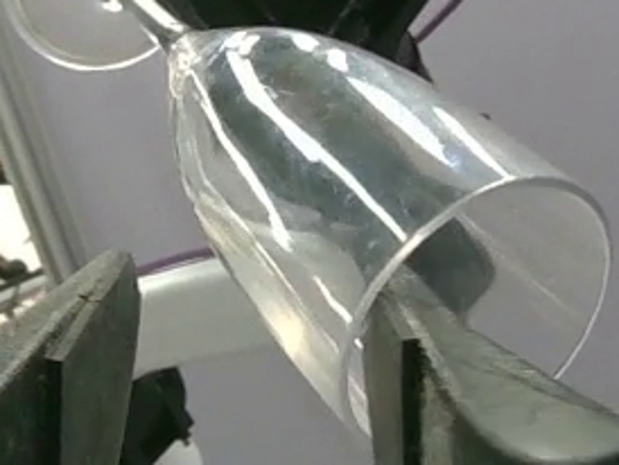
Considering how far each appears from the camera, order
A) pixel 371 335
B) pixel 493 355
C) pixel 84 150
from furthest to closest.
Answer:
pixel 84 150
pixel 371 335
pixel 493 355

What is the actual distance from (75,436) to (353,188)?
0.063m

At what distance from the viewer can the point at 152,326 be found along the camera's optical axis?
511mm

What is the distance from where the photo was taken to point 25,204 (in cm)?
87.8

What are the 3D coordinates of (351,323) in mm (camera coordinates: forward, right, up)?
(136, 6, -14)

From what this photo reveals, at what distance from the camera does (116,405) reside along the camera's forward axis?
0.118 m

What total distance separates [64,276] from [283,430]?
270 mm

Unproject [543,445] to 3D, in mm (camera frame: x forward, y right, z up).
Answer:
(70, 18, -16)

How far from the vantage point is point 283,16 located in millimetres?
335

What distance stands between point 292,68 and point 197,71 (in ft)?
0.087

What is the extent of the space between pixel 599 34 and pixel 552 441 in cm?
67.8

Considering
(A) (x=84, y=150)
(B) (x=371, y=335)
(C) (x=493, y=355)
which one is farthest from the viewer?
(A) (x=84, y=150)

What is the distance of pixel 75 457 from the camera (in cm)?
9.3

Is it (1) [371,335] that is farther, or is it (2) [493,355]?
(1) [371,335]

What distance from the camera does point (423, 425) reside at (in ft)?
0.300

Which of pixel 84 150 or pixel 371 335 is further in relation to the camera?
pixel 84 150

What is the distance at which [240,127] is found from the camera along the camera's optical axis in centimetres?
16.5

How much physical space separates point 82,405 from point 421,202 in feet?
0.194

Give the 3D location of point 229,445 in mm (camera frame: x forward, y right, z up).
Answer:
(939, -84, -220)

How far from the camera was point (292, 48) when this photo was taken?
177 millimetres

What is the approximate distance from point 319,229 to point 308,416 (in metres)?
0.777

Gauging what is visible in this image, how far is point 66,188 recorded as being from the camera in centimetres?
90.0
